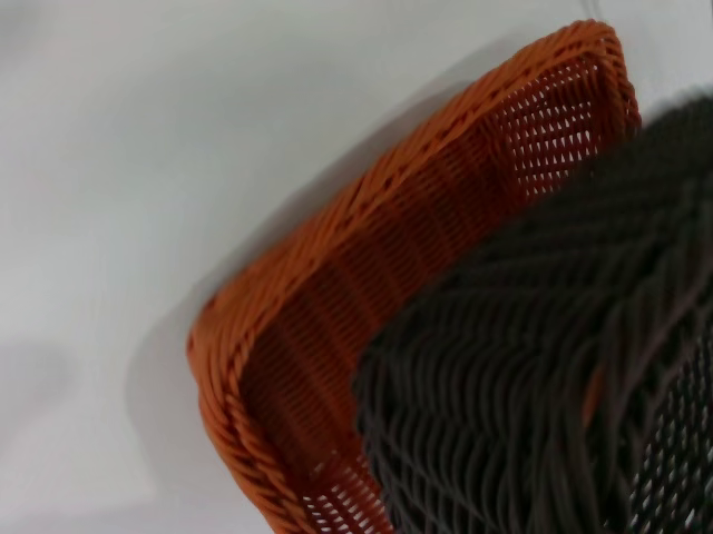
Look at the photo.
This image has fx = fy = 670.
Prompt: Looking at this photo, what's the depth of the surface at (416, 260)?
1) 40.2 centimeters
2) 427.4 centimeters
3) 88.4 centimeters
4) 194.4 centimeters
Response: 1) 40.2 centimeters

Prompt: How far into the scene is the surface at (156, 119), counting from the camera?
1) 70.0 centimeters
2) 19.4 centimeters
3) 29.7 centimeters
4) 45.6 centimeters
Response: 3) 29.7 centimeters

Prompt: For this image, determine the depth of the orange basket seen at (368, 268).
1) 38.0 centimeters
2) 77.9 centimeters
3) 159.9 centimeters
4) 18.5 centimeters
Response: 1) 38.0 centimeters

Prompt: Need depth of the surface at (96, 25) from the camera.
1) 13.0 centimeters
2) 27.4 centimeters
3) 9.0 centimeters
4) 18.9 centimeters
Response: 2) 27.4 centimeters

Prompt: Which object, the surface at (33, 462) or the surface at (362, 512), has more distance to the camera?
1) the surface at (362, 512)
2) the surface at (33, 462)
Response: 1) the surface at (362, 512)

Prompt: Could you estimate how far the surface at (143, 29) is from the camera?
1) 28.7 centimeters
2) 40.3 centimeters
Response: 1) 28.7 centimeters

Prompt: Estimate how far from the lens the surface at (98, 382) is.
1) 54.4 centimeters
2) 97.6 centimeters
3) 30.3 centimeters
4) 16.9 centimeters
Response: 3) 30.3 centimeters

